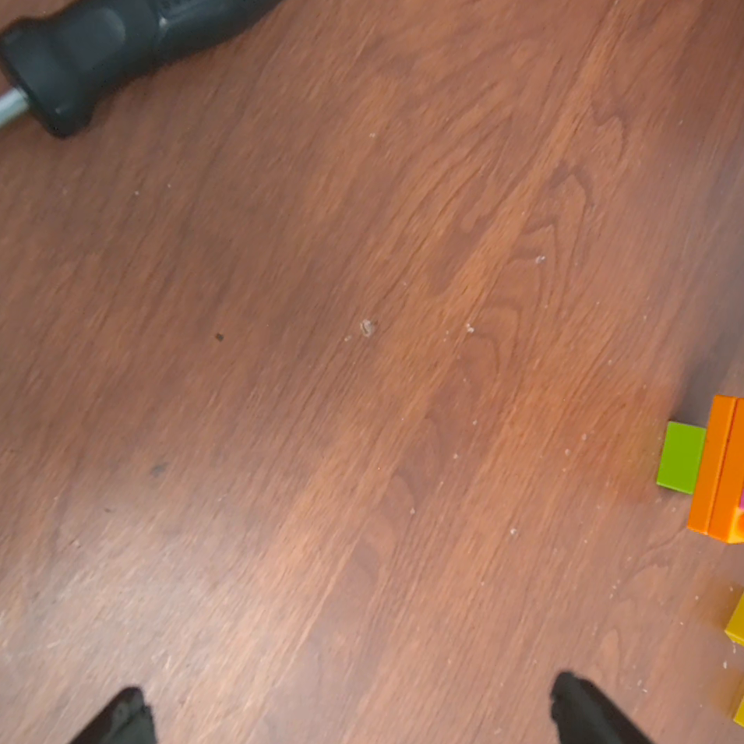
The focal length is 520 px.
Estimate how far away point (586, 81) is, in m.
0.211
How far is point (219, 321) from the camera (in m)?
0.156
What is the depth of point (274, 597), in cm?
18.0
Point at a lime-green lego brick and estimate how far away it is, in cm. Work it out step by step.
Pixel: (685, 438)
Edge pixels: (675, 490), (687, 425)
Size in the image = √((687 - 675)² + (490 - 425)²) = 66 px
Real size ≈ 3.2 cm
Distance from the camera = focal length × real size / size in the image = 520 × 3.2 / 66 = 25.2 cm
